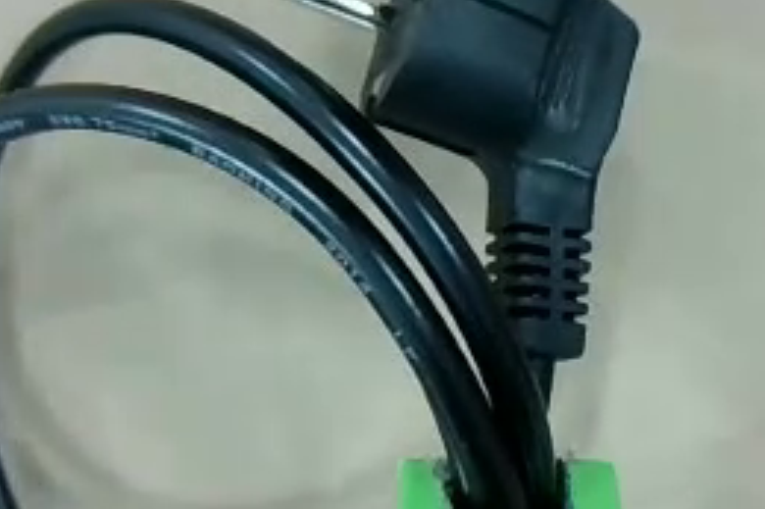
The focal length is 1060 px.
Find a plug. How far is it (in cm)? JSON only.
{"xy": [501, 57], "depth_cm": 14.2}
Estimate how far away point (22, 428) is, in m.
0.231
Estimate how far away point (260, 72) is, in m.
0.140
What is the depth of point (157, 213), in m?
0.213
